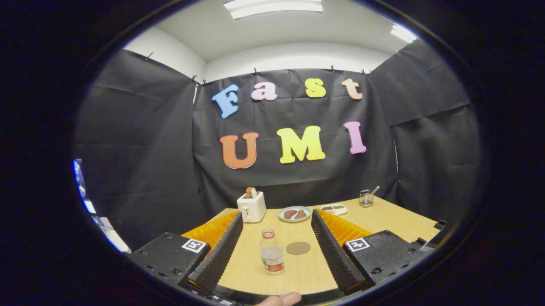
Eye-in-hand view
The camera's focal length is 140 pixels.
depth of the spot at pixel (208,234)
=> 8.7 cm
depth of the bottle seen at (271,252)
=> 26.6 cm
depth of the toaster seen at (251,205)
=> 70.6 cm
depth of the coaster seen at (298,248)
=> 41.9 cm
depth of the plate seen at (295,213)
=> 75.0 cm
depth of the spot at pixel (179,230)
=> 73.5 cm
